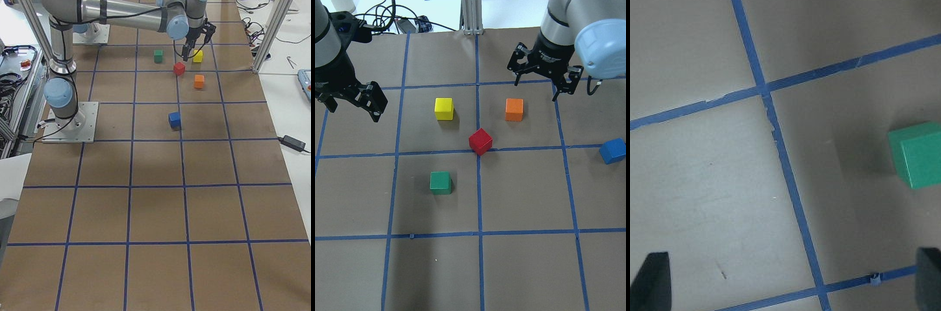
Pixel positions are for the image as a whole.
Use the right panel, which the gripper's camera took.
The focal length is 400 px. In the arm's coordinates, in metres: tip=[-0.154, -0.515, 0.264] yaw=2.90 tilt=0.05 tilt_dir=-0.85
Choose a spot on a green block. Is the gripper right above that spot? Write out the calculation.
Green block: at (926, 156)
Going straight down, the gripper lands at: (783, 146)
Error right in the picture ≈ 0.134 m
Error up in the picture ≈ -0.004 m
Picture right, in the arm's axes = (cos(yaw), sin(yaw)) = (cos(2.90), sin(2.90)) = (-0.971, 0.239)
Picture up, in the arm's axes = (-sin(yaw), cos(yaw)) = (-0.239, -0.971)
Move = error right × picture right + error up × picture up = 0.134 × (-0.971, 0.239) + (-0.004) × (-0.239, -0.971) = (-0.129, 0.036) m
New position = tip + move = (-0.154, -0.515) + (-0.129, 0.036) = (-0.283, -0.479) m
Distance to move = √((-0.129)² + 0.036²) = 0.134 m
Lined up (within 0.02 m)? 0.134 ≥ 0.02, so no
